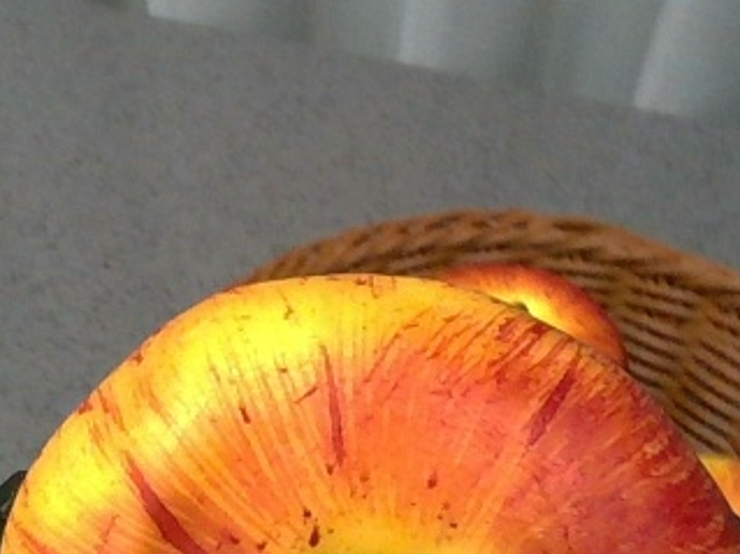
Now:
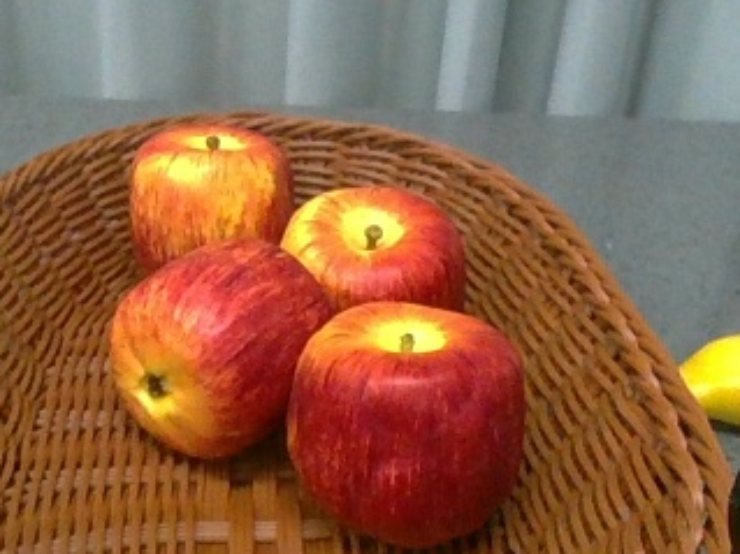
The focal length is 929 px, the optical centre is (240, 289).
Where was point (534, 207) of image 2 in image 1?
out of view
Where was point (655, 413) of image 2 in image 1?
out of view
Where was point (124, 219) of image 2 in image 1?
hidden
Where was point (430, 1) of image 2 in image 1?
out of view
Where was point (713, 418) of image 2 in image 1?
out of view
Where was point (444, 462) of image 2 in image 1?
out of view
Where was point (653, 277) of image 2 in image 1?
out of view
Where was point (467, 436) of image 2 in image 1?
out of view
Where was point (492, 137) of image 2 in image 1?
out of view
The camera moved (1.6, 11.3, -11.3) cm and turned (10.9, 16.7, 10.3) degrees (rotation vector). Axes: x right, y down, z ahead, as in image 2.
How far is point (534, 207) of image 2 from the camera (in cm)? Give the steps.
Match in image 1: out of view, so can't triangulate
Depth by eye ≈ 36.2 cm
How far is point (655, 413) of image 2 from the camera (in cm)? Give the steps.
Match in image 1: out of view, so can't triangulate
Depth by eye ≈ 25.3 cm
